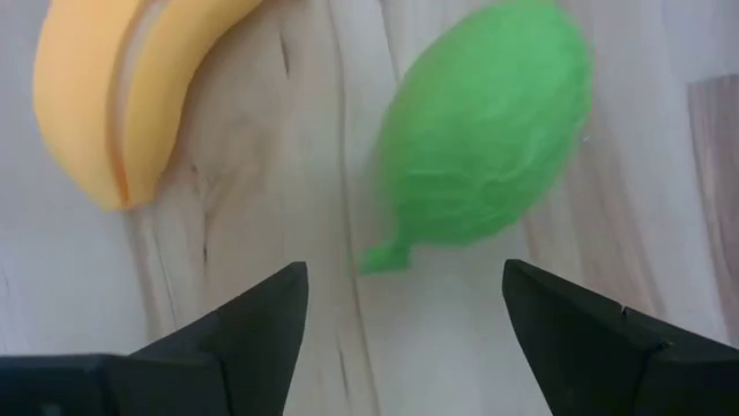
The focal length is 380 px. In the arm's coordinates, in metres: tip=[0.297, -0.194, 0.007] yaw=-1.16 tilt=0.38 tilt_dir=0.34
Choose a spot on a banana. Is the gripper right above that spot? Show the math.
Banana: at (124, 47)
Spot straight below the gripper: (401, 265)
Error right in the picture ≈ -0.074 m
Error up in the picture ≈ 0.060 m
Picture right, in the arm's axes = (cos(yaw), sin(yaw)) = (cos(-1.16), sin(-1.16)) = (0.399, -0.917)
Picture up, in the arm's axes = (-sin(yaw), cos(yaw)) = (0.917, 0.399)
Move = error right · picture right + error up · picture up = -0.074 · (0.399, -0.917) + 0.060 · (0.917, 0.399) = (0.025, 0.092) m
Goal = tip + move = (0.297, -0.194) + (0.025, 0.092) = (0.322, -0.102) m
Length of the move = √(0.025² + 0.092²) = 0.095 m
Lined up (within 0.02 m)? 0.095 ≥ 0.02, so no
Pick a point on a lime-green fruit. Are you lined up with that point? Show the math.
Lime-green fruit: at (486, 116)
Spot straight below the gripper: (401, 265)
Error right in the picture ≈ 0.017 m
Error up in the picture ≈ 0.041 m
Picture right, in the arm's axes = (cos(yaw), sin(yaw)) = (cos(-1.16), sin(-1.16)) = (0.399, -0.917)
Picture up, in the arm's axes = (-sin(yaw), cos(yaw)) = (0.917, 0.399)
Move = error right · picture right + error up · picture up = 0.017 · (0.399, -0.917) + 0.041 · (0.917, 0.399) = (0.044, 0.001) m
Goal = tip + move = (0.297, -0.194) + (0.044, 0.001) = (0.341, -0.193) m
Length of the move = √(0.044² + 0.001²) = 0.044 m
Lined up (within 0.02 m)? 0.044 ≥ 0.02, so no
